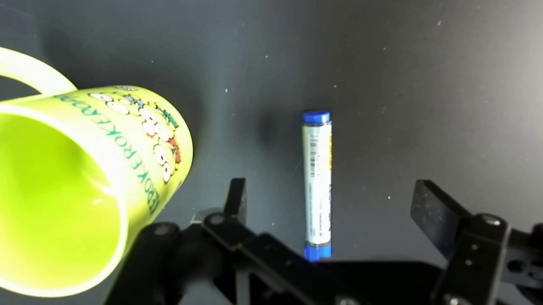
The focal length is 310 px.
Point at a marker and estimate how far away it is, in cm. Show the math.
Location: (317, 182)
Edge pixels: (304, 186), (331, 186)
Span in the image = 331 - 304 = 27 px
Actual span ≈ 1.7 cm
Depth = focal length * actual span / span in the image = 310 * 1.7 / 27 = 19.5 cm
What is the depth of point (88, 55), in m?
0.199
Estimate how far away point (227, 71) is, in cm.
19.8
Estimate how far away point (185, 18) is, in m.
0.190
